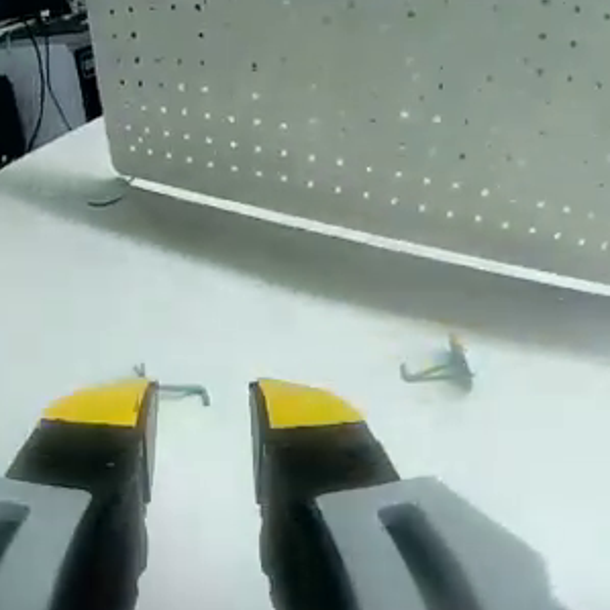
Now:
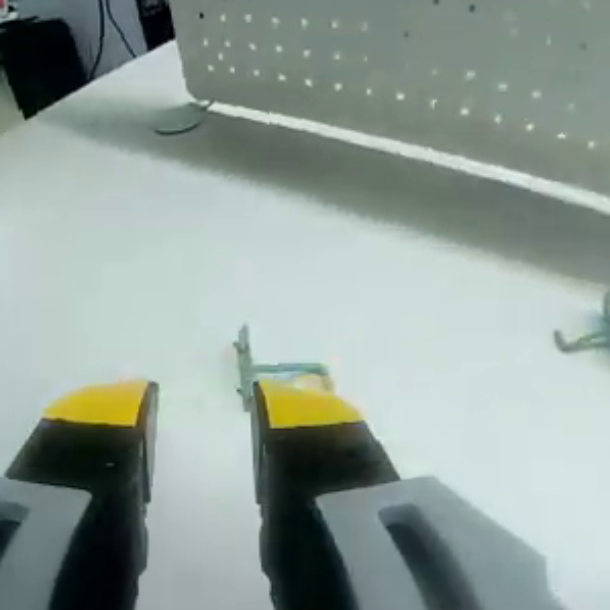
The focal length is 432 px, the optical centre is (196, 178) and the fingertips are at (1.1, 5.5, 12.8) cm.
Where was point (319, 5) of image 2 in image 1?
[221, 100]
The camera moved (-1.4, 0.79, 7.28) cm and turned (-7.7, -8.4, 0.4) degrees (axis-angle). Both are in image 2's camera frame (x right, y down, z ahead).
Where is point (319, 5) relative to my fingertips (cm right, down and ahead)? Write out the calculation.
In image 1: (221, 100)
Lens distortion: too large to triangulate
Depth by eye: about 29.4 cm
Right of the camera: about 9.1 cm
Down from the camera: about -12.9 cm
From the fingertips = (right, down, depth) - fingertips = (9.1, -12.9, 29.4) - (1.1, 5.5, 12.8) = (8.0, -18.4, 16.6) cm
Would the fingertips close on that exact spot? no
